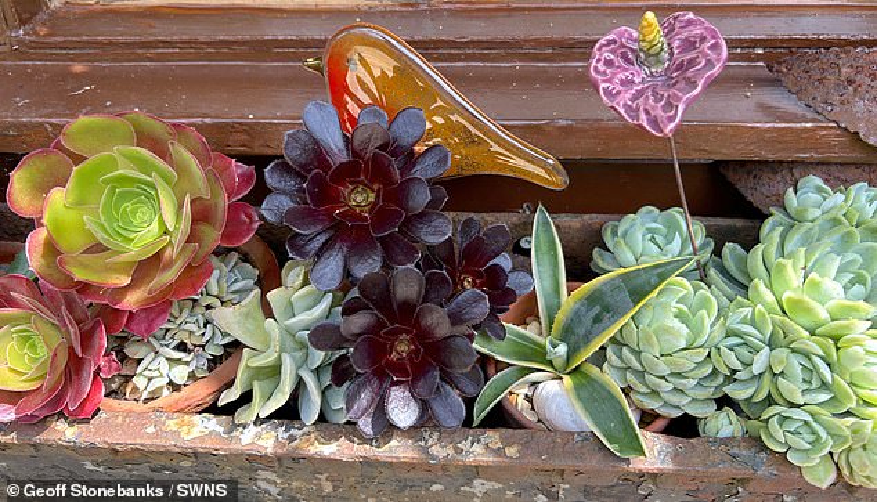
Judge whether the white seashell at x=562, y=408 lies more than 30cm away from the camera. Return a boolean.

true

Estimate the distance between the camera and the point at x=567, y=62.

72.8cm

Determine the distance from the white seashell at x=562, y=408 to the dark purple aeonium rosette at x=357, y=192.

15.6cm

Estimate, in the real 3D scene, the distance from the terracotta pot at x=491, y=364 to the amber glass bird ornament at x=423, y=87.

16.0cm

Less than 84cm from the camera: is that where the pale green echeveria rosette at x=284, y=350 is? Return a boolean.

true

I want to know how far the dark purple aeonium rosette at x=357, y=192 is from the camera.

60.5cm

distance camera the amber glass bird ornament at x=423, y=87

61.4cm

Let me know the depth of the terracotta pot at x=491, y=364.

67.1cm

